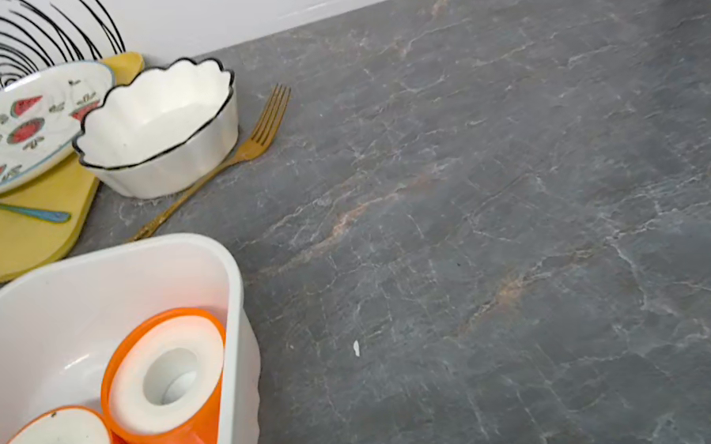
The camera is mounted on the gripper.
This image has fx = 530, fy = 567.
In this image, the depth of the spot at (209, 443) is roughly 25.5 cm.
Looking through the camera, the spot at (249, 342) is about 25.5 cm away.
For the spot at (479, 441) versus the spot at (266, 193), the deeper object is the spot at (266, 193).
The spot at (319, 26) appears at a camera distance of 55.0 cm.
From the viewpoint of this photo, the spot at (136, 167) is 37.5 cm away.
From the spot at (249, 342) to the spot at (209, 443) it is 4.9 cm.
